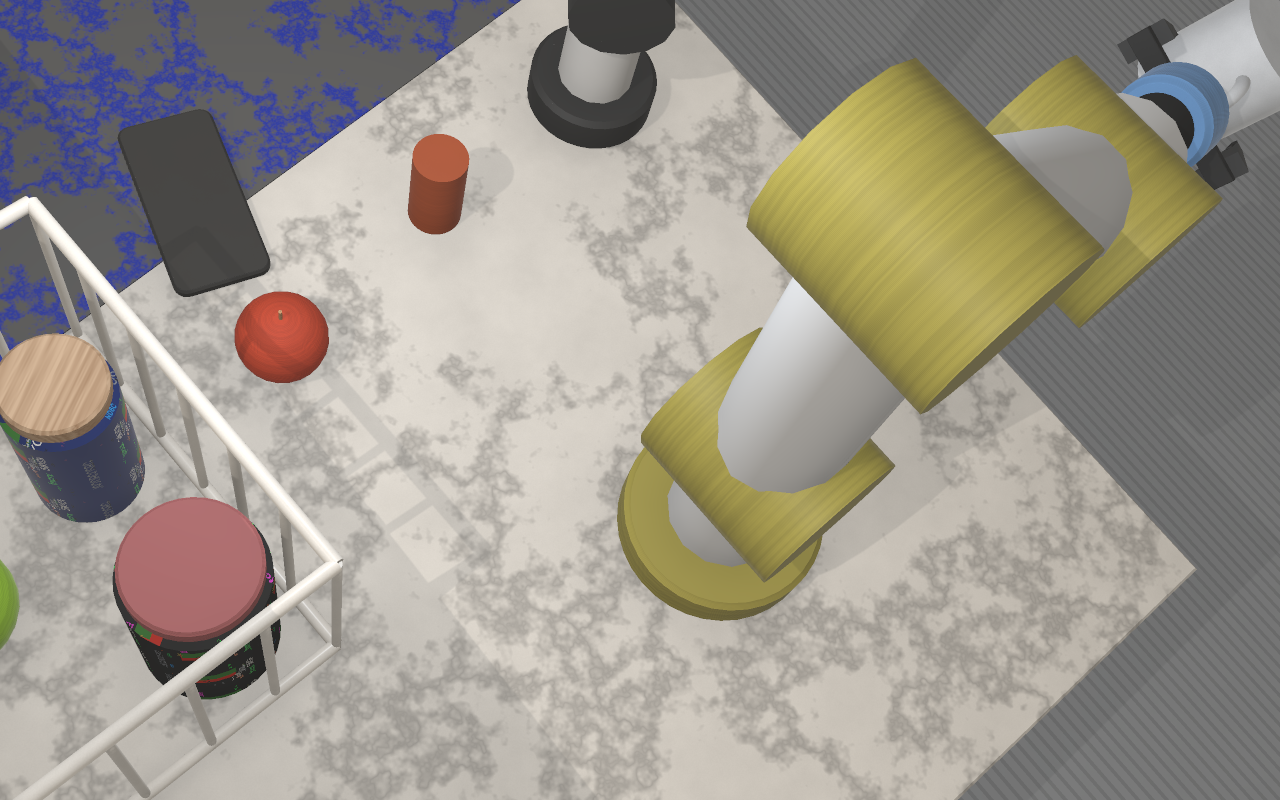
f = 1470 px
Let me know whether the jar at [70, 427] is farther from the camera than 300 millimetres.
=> Yes
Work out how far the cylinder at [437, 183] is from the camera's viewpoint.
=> ~1030 millimetres
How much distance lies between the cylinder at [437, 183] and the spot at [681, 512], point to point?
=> ~287 millimetres
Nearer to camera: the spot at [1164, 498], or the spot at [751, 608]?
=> The spot at [751, 608]
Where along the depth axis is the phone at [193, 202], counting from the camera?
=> ~1058 millimetres
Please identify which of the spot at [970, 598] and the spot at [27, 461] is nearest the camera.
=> The spot at [27, 461]
